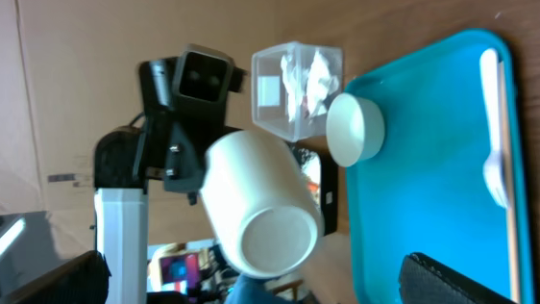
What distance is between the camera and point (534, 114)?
29.6cm

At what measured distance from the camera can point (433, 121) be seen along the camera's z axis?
0.402 metres

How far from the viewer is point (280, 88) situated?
0.859m

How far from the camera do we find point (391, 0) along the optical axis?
46.1 centimetres

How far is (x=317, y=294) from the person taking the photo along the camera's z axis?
2.549ft

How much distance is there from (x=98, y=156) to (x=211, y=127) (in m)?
0.138

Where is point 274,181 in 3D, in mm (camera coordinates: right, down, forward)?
(2, 16, 175)

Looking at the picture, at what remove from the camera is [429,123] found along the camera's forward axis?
1.340ft

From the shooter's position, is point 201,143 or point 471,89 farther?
point 471,89

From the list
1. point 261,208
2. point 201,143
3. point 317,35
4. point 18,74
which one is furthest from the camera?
point 18,74

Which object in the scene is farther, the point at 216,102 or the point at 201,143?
the point at 216,102

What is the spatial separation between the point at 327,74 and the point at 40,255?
3463 mm

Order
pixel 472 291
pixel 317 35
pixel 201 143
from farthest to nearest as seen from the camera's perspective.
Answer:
pixel 317 35
pixel 201 143
pixel 472 291

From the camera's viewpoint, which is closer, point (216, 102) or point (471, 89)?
point (216, 102)

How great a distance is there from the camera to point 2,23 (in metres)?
0.724

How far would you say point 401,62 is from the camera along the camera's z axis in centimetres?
42.9

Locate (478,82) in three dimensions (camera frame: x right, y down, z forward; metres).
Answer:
(0.221, -0.074, 0.342)

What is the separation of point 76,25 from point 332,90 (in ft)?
2.200

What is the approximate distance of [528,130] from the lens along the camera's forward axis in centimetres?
30.1

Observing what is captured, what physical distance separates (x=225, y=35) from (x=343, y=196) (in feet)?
1.842

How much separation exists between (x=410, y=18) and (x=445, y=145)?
0.583ft

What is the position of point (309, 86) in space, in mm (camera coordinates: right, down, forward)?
(81, -135, 647)

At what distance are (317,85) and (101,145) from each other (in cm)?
43.2
